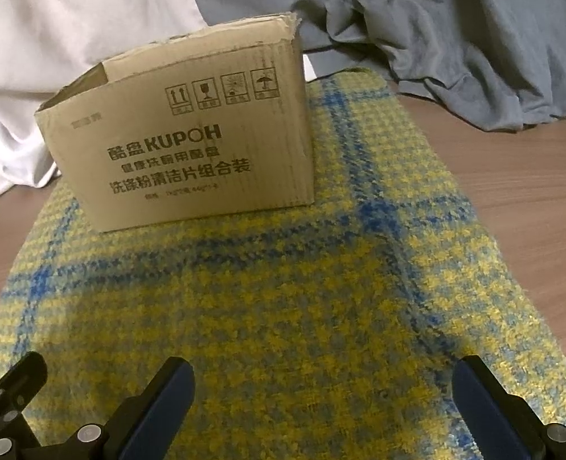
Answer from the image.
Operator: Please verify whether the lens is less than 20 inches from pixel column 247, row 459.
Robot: yes
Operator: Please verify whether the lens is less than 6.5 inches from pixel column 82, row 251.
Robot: no
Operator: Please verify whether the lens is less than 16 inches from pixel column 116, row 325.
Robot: yes
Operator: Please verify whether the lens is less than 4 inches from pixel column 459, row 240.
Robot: no
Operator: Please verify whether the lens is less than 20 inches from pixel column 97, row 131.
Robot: yes
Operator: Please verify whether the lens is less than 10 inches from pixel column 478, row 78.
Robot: no
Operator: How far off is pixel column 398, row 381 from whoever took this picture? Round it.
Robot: 7 inches
